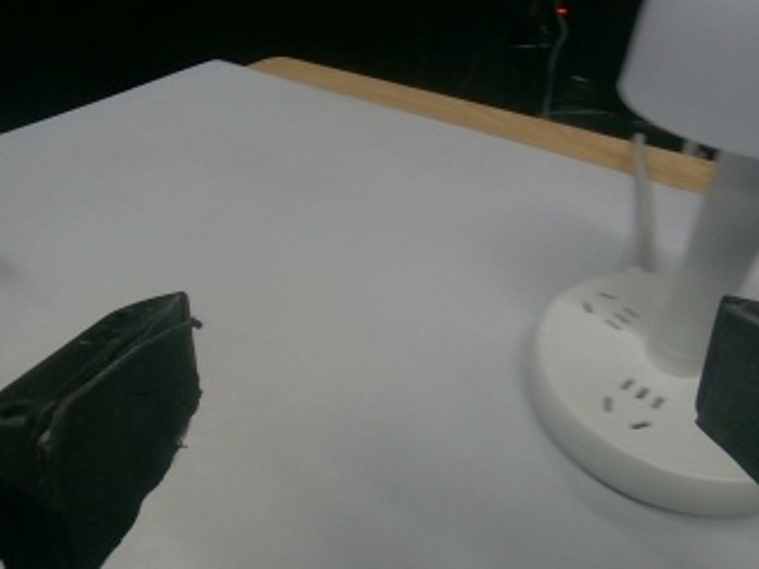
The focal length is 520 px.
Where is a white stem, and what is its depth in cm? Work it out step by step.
Pixel: (755, 183)
Edge pixels: (688, 246), (745, 275)
Apparent span = √((745 - 688)² + (275 - 246)²) = 64 px
Actual span ≈ 2.1 cm
Distance = focal length · actual span / apparent span = 520 · 2.1 / 64 = 17.1 cm
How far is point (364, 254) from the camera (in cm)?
33.1
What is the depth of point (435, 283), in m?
0.31
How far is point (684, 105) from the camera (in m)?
0.14
